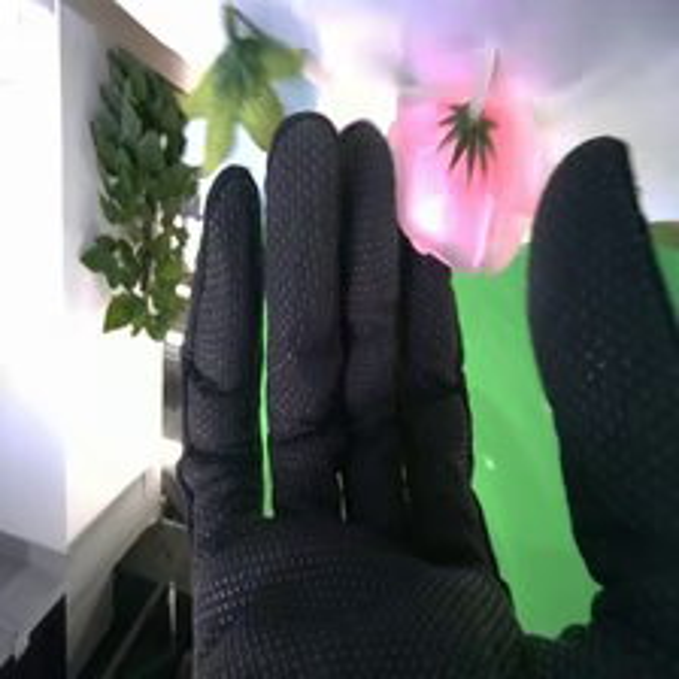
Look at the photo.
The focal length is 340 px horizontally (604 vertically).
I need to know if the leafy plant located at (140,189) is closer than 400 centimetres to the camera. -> Yes.
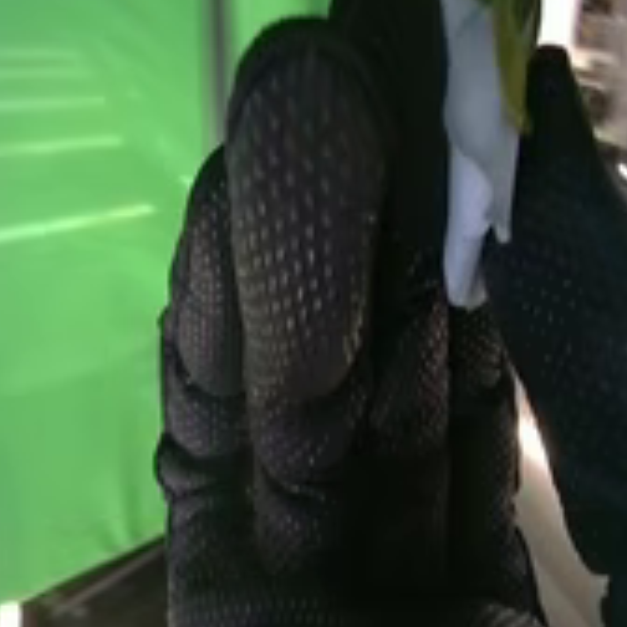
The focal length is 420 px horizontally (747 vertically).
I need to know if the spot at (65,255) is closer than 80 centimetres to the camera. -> No.
